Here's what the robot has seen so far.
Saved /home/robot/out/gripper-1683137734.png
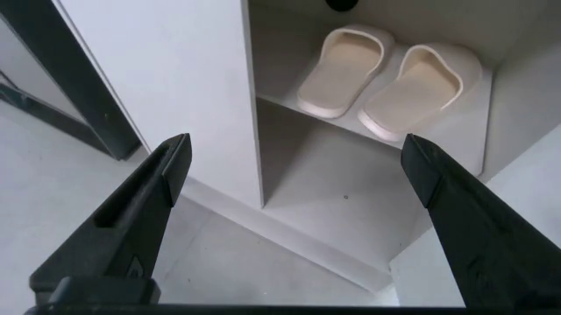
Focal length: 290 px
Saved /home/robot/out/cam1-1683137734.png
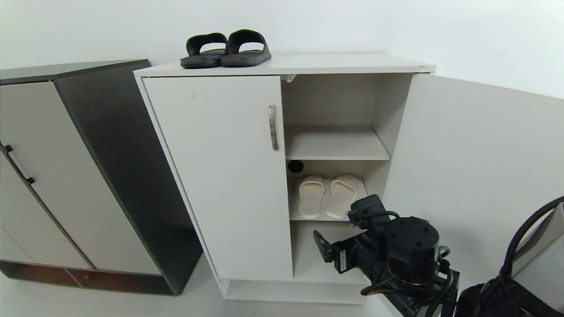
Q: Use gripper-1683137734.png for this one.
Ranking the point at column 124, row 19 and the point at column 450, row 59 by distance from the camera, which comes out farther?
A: the point at column 450, row 59
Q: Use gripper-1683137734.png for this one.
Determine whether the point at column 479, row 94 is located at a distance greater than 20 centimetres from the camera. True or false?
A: true
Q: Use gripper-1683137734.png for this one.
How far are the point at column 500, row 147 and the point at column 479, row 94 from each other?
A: 10.1 centimetres
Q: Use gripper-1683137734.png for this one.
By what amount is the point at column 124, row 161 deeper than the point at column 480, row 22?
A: 28.4 centimetres
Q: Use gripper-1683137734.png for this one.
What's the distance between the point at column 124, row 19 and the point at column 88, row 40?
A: 7.1 centimetres
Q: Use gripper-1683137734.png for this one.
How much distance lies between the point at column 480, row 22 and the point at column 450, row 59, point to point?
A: 10.6 centimetres
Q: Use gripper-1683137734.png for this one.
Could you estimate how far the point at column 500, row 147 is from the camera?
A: 30.9 centimetres
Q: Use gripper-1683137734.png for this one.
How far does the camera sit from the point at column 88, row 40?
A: 29.9 centimetres
